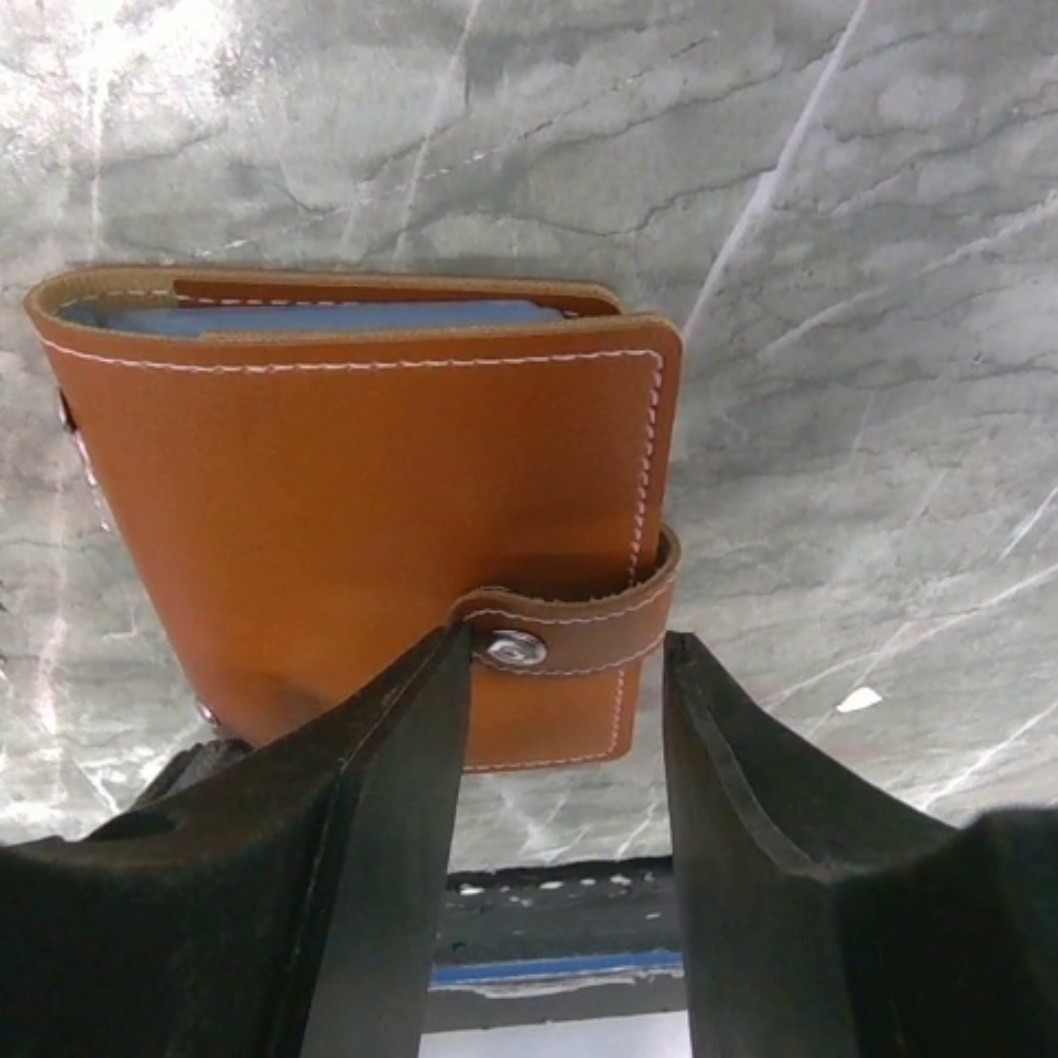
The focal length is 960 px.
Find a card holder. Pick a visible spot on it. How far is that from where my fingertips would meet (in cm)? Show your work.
Where the fingertips would meet: pixel (560, 645), depth ≈ 14.9 cm
Card holder: pixel (375, 441), depth ≈ 12.1 cm
Ahead = object depth − fingertip depth = 12.1 − 14.9 = -2.8 cm
Right of the fingertips ≈ -2.2 cm
Down from the fingertips ≈ -2.9 cm
Distance = √(ahead² + right² + down²) = √((-2.8)² + (-2.2)² + (-2.9)²) = 4.6 cm
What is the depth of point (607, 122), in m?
0.112
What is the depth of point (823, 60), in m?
0.109
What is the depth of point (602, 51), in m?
0.106
